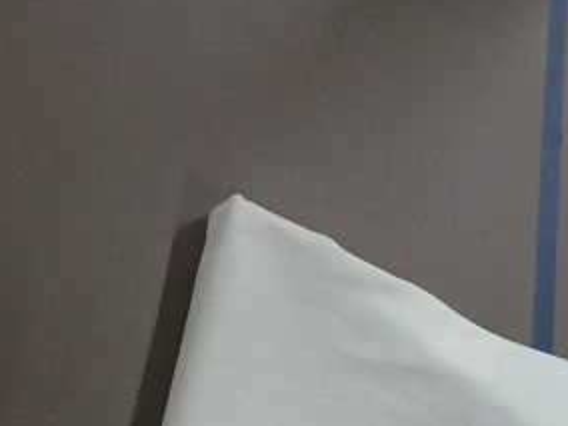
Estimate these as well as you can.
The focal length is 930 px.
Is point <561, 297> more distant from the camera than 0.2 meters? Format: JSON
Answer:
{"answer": true}
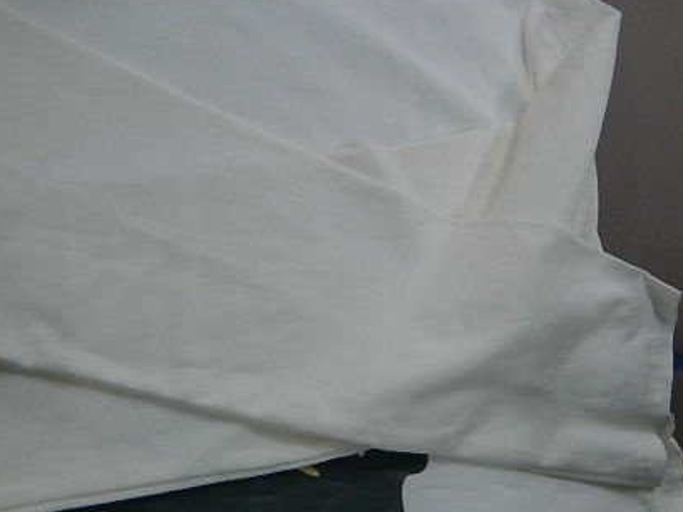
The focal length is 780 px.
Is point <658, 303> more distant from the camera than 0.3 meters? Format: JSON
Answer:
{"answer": true}
